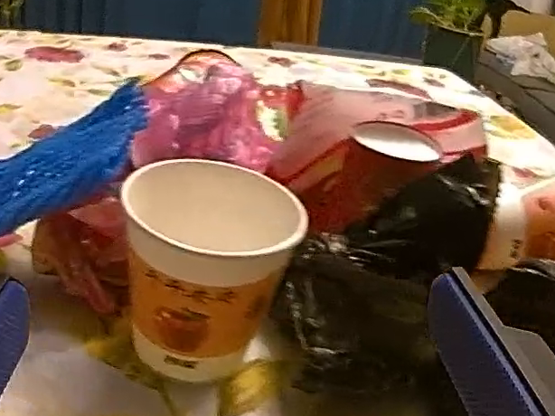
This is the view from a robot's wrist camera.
What sign is the tipped paper cup located at (543, 226)'s horizontal offset from centre if leftward counts as positive, negative or positive?
negative
If a gripper meant to grasp the rightmost of the upright paper cup located at (214, 263) or the tipped paper cup located at (543, 226) in the image slipped onto the other one, which did it end up grasping?
the upright paper cup
